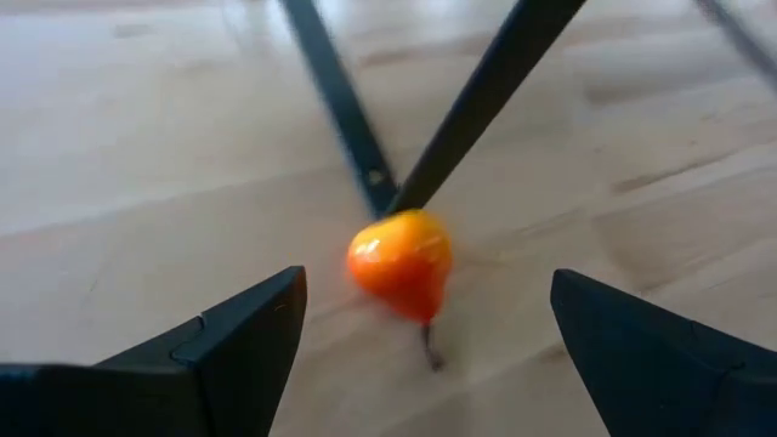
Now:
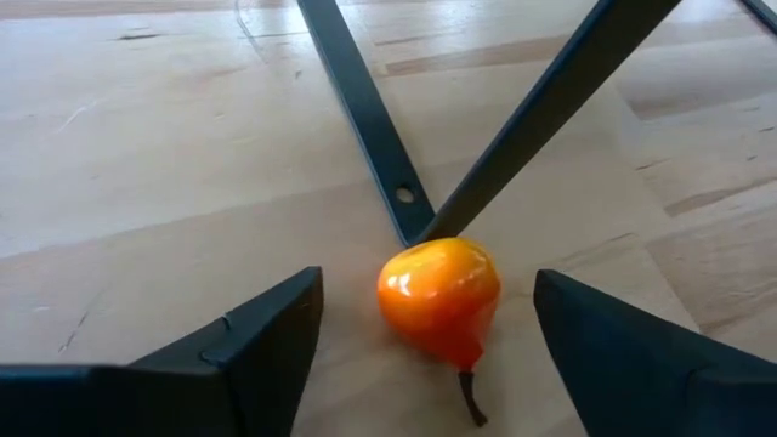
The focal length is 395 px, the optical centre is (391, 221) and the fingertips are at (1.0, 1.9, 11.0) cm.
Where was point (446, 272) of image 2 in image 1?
[405, 240]
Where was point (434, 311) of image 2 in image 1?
[396, 273]
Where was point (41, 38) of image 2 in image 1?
[40, 32]
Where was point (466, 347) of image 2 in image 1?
[425, 304]
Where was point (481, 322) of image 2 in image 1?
[437, 282]
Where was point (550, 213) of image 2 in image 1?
[507, 190]
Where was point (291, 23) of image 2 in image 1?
[274, 20]
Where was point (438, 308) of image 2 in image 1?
[400, 271]
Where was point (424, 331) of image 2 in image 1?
[388, 291]
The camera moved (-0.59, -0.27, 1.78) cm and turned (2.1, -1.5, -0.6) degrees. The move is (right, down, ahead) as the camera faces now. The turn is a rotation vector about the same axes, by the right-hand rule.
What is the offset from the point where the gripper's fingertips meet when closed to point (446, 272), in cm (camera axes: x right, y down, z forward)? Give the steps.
Match in image 1: (405, 240)
Lens distortion: small
Corrected for the turn = (405, 240) rotated by (-2.1, 1.5, 0.6) degrees = (415, 255)
Shift in x = 415 - 446 = -31 px
Pixels from centre = 415 - 391 = 24 px
Depth = (focal length * move right - pixels from centre * move ahead) / shift = (395 * (-0.59) - 24 * 1.78) / (-31) = (-233.05 - 42.72) / (-31) = -275.77 / (-31) = 8.9 cm
Right of the camera = (x - centre x) * depth / focal length = (446 - 391) * 8.9 / 395 = 1.2 cm
Down from the camera = (y - centre y) * depth / focal length = (272 - 221) * 8.9 / 395 = 1.1 cm
Offset = (right, down, depth) - fingertips = (1.2, 1.1, 8.9) - (1.0, 1.9, 11.0) = (0.2, -0.8, -2.1) cm
Between the fingers? maybe
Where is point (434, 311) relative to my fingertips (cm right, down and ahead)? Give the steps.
Match in image 1: (396, 273)
Lens distortion: small
Corrected for the turn = (396, 273) rotated by (-2.1, 1.5, 0.6) degrees = (406, 288)
Shift in x = 406 - 434 = -28 px
Pixels from centre = 406 - 391 = 15 px
Depth = (focal length * move right - pixels from centre * move ahead) / shift = (395 * (-0.59) - 15 * 1.78) / (-28) = (-233.05 - 26.7) / (-28) = -259.75 / (-28) = 9.3 cm
Right of the camera = (x - centre x) * depth / focal length = (434 - 391) * 9.3 / 395 = 1.0 cm
Down from the camera = (y - centre y) * depth / focal length = (311 - 221) * 9.3 / 395 = 2.1 cm
Offset = (right, down, depth) - fingertips = (1.0, 2.1, 9.3) - (1.0, 1.9, 11.0) = (0.0, 0.2, -1.7) cm
Between the fingers? yes
